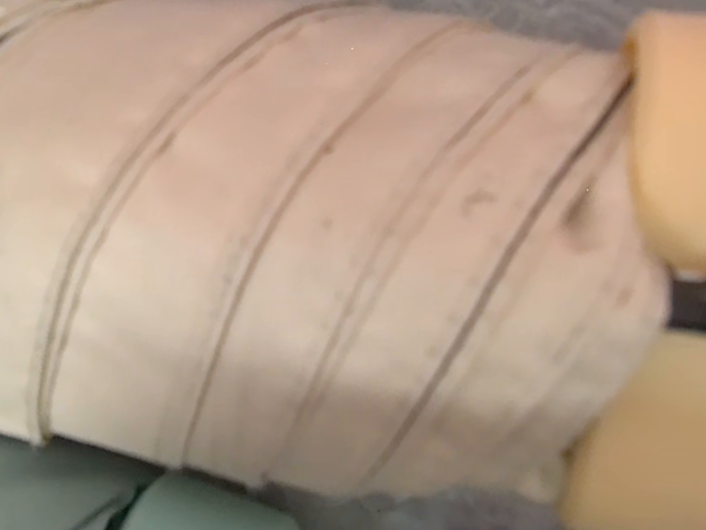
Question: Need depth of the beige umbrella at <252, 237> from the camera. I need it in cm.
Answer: The beige umbrella at <252, 237> sits about 6.4 cm away.

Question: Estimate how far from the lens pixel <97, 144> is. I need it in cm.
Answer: 6.8 cm from the camera.

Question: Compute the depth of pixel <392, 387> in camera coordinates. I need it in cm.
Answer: Depth: 6.7 cm.

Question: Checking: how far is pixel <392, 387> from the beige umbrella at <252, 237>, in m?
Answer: About 0.019 m.

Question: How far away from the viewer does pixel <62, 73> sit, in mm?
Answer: I'd say 72 mm.

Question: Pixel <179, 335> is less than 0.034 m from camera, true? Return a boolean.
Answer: False

